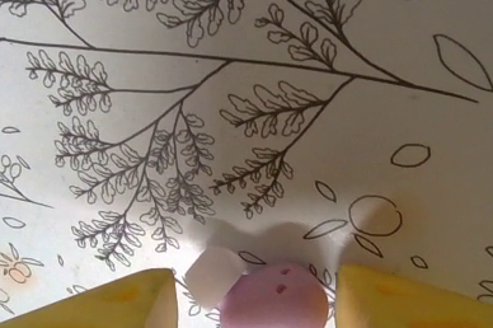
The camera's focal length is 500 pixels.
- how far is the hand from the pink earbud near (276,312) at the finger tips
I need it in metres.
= 0.005
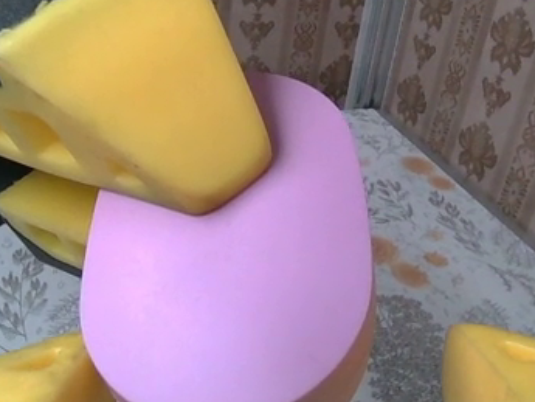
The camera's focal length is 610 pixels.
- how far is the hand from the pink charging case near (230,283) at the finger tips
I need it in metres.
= 0.024
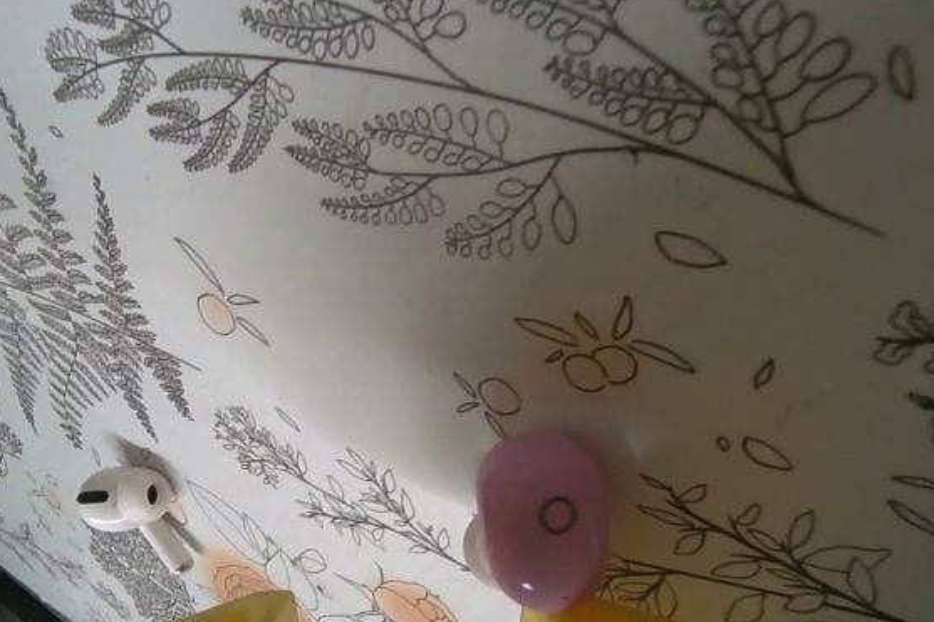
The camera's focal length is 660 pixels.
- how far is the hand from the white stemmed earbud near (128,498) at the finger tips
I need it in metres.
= 0.085
